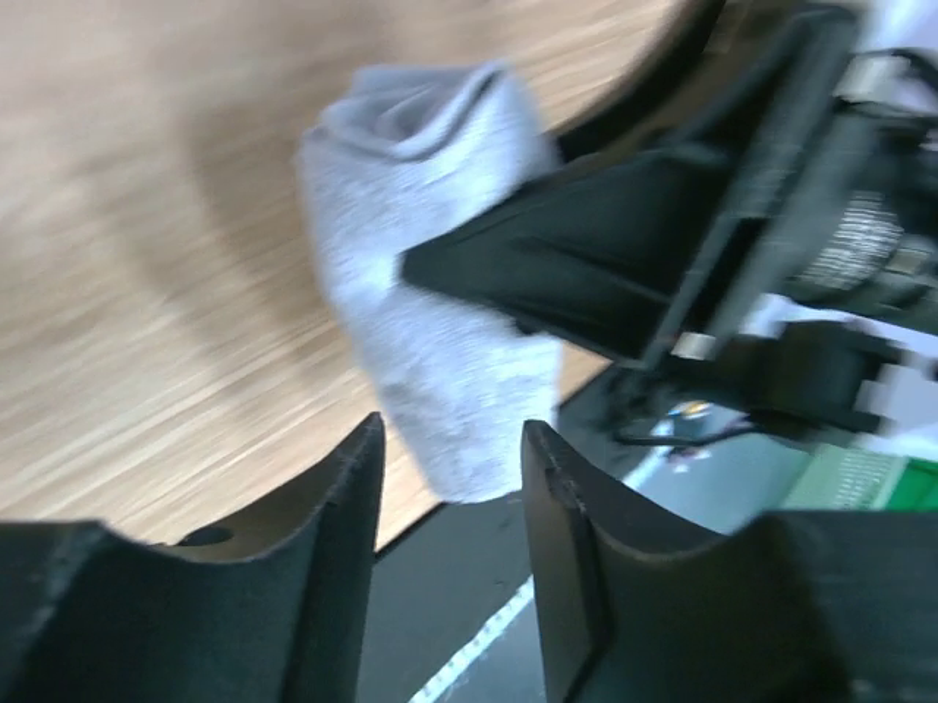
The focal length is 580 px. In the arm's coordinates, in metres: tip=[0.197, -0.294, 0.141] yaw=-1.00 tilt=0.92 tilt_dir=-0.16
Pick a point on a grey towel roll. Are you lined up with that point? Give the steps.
Grey towel roll: at (425, 324)
Spot straight below the gripper: (256, 343)
Gap right in the picture ≈ 0.019 m
Gap up in the picture ≈ 0.019 m
Picture right, in the arm's axes = (cos(yaw), sin(yaw)) = (cos(-1.00), sin(-1.00)) = (0.540, -0.841)
Picture up, in the arm's axes = (-sin(yaw), cos(yaw)) = (0.841, 0.540)
Move = gap right × picture right + gap up × picture up = 0.019 × (0.540, -0.841) + 0.019 × (0.841, 0.540) = (0.026, -0.006) m
Goal = tip + move = (0.197, -0.294) + (0.026, -0.006) = (0.223, -0.300) m
Length of the move = √(0.026² + (-0.006)²) = 0.027 m
Lined up (within 0.02 m)? 0.027 ≥ 0.02, so no
